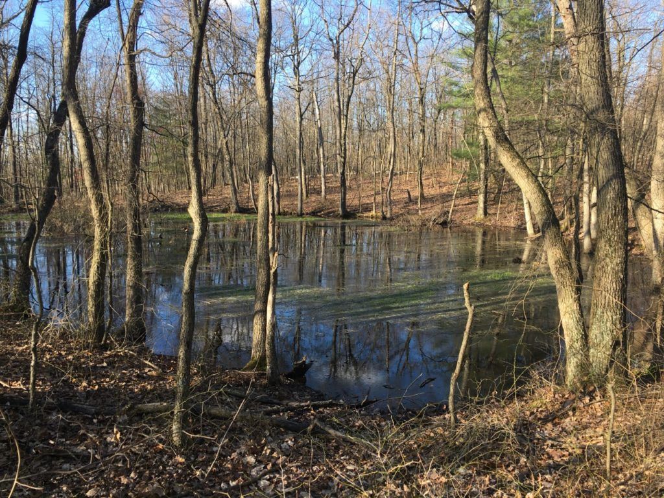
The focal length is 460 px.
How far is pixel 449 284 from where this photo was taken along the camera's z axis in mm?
13203

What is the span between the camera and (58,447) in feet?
14.2

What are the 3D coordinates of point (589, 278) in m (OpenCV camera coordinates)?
(7.52, 0.86, 13.31)

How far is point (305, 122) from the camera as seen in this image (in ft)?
186

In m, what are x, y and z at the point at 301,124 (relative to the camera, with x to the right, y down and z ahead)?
(-2.20, -8.88, 32.62)

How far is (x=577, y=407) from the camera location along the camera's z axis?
559cm

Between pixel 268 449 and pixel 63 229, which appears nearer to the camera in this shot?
pixel 268 449

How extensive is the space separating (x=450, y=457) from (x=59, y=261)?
15.8 metres

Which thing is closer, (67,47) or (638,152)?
(67,47)

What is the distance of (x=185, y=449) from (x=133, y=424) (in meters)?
0.76

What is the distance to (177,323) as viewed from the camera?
9.98 meters

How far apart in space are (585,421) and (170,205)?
30810mm

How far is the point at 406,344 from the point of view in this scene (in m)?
8.82

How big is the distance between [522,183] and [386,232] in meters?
18.9

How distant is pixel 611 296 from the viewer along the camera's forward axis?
230 inches

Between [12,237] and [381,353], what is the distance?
20.6 meters

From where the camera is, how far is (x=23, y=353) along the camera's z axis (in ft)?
22.4

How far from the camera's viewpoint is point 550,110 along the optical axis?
757cm

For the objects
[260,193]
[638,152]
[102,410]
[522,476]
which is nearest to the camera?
[522,476]

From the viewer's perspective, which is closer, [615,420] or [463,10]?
[615,420]

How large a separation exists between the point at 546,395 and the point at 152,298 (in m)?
9.34

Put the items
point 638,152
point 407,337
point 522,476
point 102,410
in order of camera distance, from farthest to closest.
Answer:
1. point 638,152
2. point 407,337
3. point 102,410
4. point 522,476

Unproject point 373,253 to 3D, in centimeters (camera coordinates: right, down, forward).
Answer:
(168, 20, 1838)
